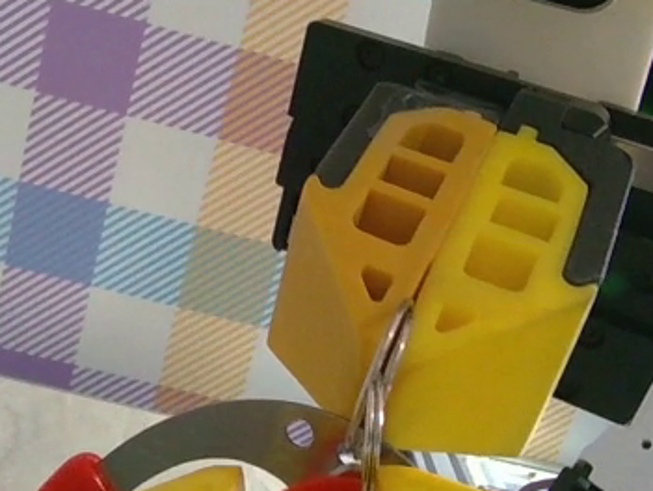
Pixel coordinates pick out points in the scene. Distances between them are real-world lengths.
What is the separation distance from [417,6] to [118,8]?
10.88 inches

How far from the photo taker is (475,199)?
125 millimetres

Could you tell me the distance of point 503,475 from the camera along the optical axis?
0.749m

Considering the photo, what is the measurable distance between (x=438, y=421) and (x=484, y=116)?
0.228ft

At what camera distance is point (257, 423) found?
11.3 centimetres

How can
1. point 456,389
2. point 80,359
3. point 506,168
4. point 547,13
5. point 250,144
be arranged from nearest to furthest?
point 456,389, point 506,168, point 547,13, point 250,144, point 80,359

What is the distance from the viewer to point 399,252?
0.114 m

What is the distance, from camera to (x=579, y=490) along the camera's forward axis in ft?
1.460

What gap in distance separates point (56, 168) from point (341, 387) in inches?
25.57

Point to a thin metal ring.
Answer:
[373,397]

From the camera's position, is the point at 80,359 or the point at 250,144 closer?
the point at 250,144

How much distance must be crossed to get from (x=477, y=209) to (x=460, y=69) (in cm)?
4.9

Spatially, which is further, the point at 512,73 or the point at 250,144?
the point at 250,144

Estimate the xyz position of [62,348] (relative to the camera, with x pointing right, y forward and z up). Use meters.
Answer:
(-0.271, 0.741, -0.106)

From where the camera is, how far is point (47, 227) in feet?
2.325

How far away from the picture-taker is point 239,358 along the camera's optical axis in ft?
2.477

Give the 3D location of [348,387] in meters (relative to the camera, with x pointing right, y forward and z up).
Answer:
(0.003, 0.105, -0.020)

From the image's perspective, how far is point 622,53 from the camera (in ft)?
0.520
